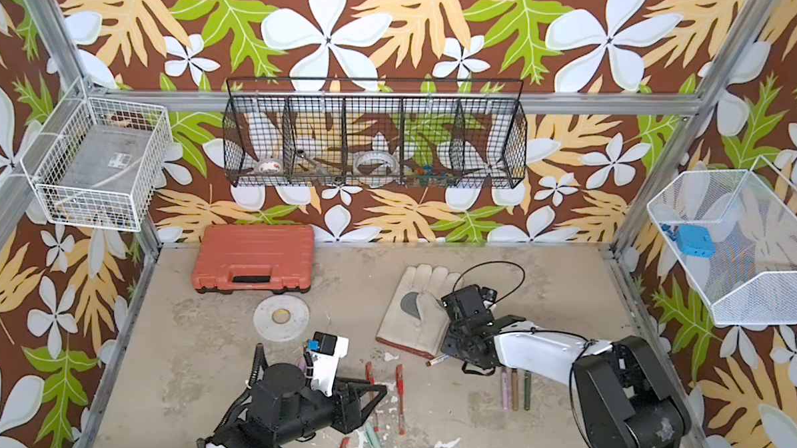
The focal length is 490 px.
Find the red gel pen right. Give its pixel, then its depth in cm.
(400, 385), 97.8 cm
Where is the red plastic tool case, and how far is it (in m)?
(228, 258), 1.129 m
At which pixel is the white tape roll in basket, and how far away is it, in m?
(375, 165), 1.100 m
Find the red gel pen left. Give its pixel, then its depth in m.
(346, 443), 0.907 m
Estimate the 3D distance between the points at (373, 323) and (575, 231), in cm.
58.8
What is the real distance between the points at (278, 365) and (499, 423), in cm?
48.8
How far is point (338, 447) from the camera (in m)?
0.901
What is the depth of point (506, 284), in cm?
115.1
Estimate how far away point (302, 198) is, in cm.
115.5
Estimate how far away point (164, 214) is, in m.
1.189
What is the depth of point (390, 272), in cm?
116.8
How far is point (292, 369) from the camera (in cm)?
66.4
